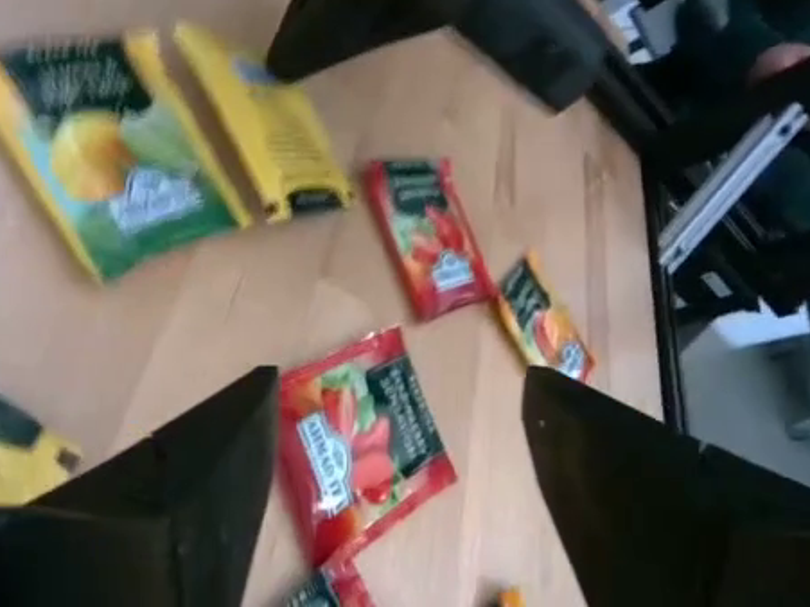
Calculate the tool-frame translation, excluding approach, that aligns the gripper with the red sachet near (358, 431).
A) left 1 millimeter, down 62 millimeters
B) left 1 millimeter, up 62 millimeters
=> A)
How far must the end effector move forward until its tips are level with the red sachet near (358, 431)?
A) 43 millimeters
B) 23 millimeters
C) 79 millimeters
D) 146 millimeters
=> C)
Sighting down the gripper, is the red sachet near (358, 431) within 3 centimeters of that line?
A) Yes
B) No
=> B)
